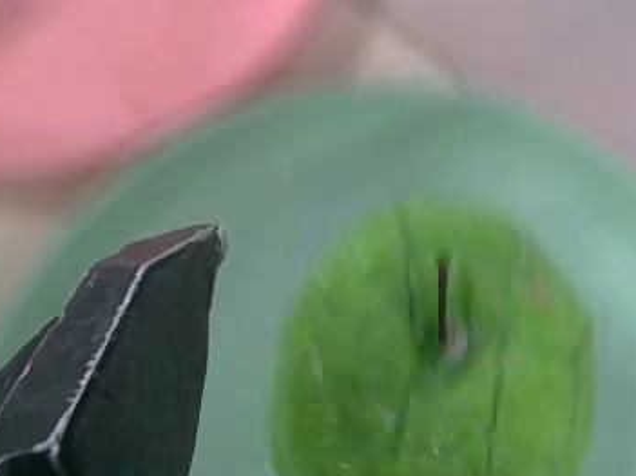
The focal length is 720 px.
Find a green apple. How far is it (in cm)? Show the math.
Position in the image: (435, 397)
Opposite edges: (283, 334), (589, 436)
Size in pixels = √((589 − 283)² + (436 − 334)²) = 323 px
True size ≈ 6.1 cm
Depth = focal length × true size / size in pixels = 720 × 6.1 / 323 = 13.6 cm
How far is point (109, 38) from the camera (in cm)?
23.7
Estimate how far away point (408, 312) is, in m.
0.134
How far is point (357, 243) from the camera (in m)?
0.144
